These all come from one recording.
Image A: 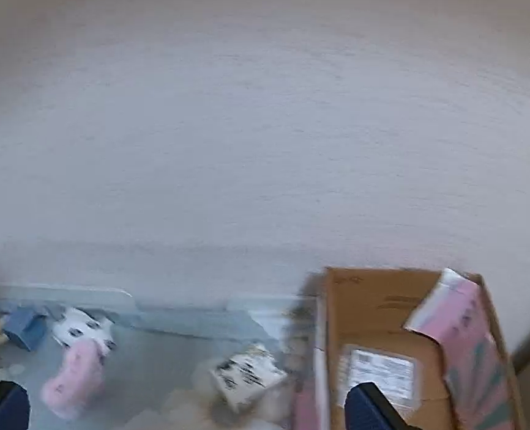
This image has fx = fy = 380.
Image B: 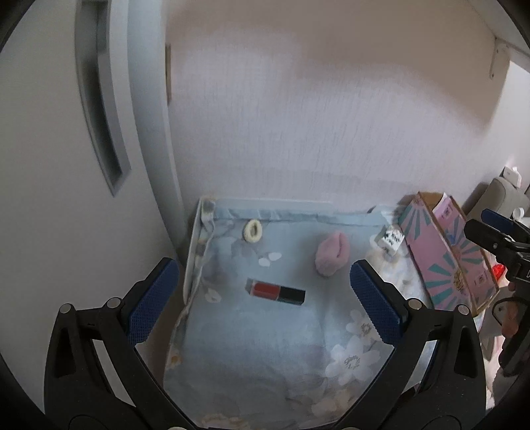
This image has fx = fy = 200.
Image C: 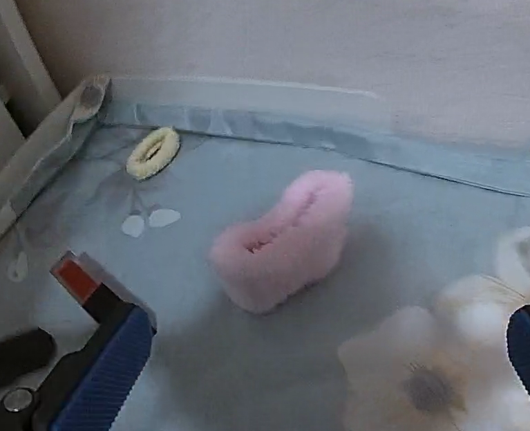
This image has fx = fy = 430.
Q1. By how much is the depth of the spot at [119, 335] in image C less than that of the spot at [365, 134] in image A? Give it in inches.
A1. 6.8 inches

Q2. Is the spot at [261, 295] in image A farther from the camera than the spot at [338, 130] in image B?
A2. yes

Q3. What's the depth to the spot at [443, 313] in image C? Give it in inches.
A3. approx. 7.8 inches

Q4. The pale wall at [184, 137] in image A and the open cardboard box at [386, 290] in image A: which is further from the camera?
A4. the open cardboard box

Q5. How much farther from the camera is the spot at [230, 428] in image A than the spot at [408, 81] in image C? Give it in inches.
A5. 2.4 inches

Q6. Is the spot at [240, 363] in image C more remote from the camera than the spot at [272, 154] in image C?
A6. no

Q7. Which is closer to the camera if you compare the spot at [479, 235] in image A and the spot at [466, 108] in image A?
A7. the spot at [466, 108] in image A

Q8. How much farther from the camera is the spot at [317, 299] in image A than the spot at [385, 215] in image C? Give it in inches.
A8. 5.3 inches

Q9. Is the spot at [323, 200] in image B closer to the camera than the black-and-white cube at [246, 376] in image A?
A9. no

